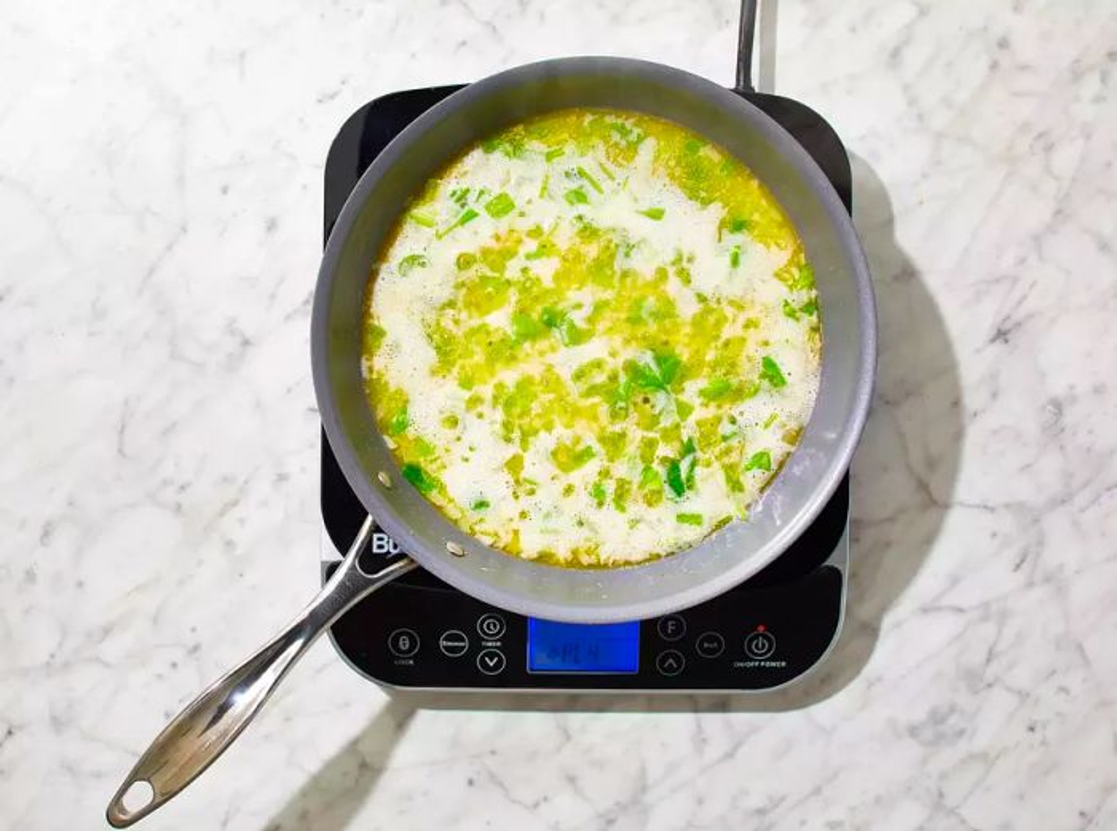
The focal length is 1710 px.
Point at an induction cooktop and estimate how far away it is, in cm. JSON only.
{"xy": [551, 649], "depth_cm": 96.5}
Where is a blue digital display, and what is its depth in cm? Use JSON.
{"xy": [583, 648], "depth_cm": 96.5}
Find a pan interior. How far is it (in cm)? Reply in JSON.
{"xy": [725, 543], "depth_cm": 91.4}
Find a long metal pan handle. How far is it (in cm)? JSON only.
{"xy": [243, 689], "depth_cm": 89.9}
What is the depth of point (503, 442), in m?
0.917
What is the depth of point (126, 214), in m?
1.012
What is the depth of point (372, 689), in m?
1.000
